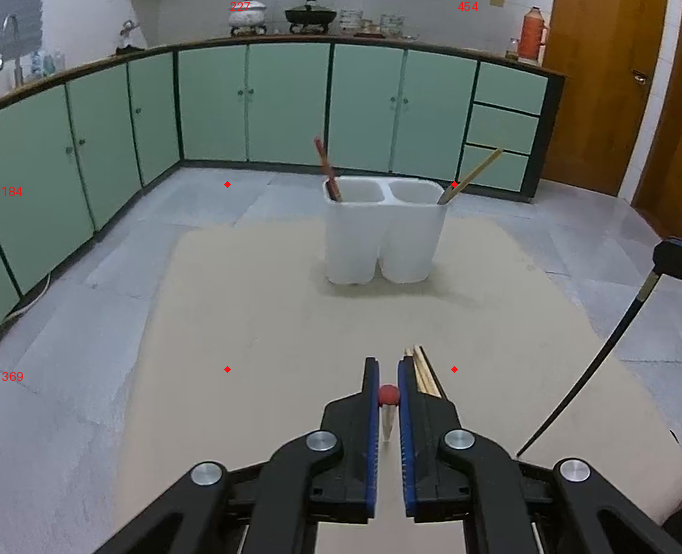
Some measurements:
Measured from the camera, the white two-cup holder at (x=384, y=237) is 454 mm away.
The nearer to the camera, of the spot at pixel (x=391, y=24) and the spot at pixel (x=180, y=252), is the spot at pixel (x=180, y=252).
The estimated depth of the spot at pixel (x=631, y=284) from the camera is 1337 mm.
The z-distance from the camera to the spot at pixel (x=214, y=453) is 292 mm.
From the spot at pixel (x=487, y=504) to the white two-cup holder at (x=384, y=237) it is 407 mm.
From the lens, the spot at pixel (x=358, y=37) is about 1574 mm away.
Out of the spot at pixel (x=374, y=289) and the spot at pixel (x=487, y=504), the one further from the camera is the spot at pixel (x=374, y=289).
